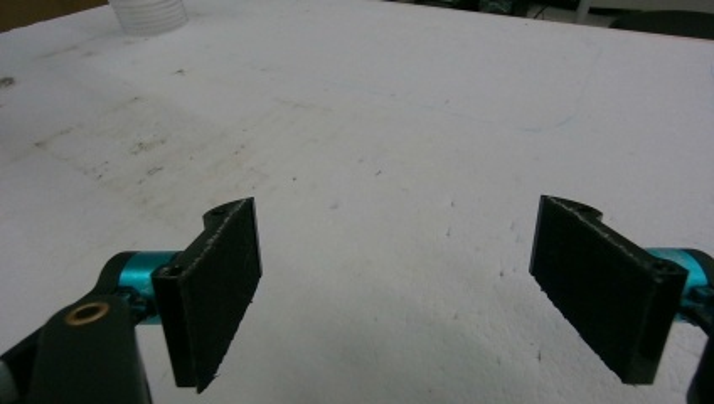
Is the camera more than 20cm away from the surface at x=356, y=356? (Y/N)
N
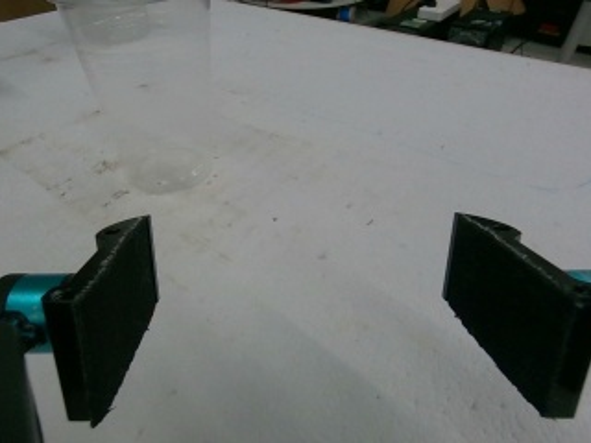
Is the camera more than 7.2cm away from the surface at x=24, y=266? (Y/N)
Y
